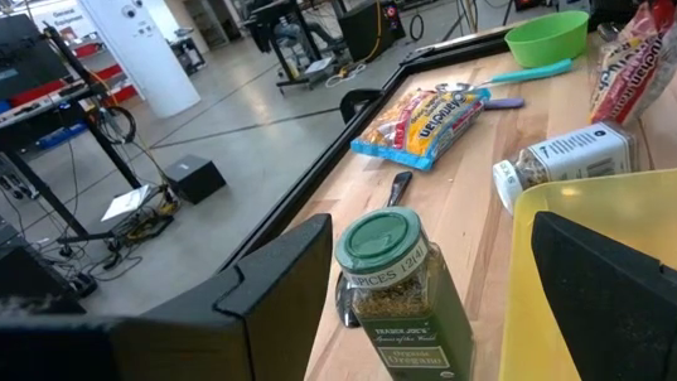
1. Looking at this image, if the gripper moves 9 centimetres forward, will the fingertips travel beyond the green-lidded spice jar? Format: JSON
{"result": true}
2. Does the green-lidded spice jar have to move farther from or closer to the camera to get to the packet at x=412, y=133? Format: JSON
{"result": "farther"}
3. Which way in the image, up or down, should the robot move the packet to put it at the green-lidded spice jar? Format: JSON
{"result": "down"}
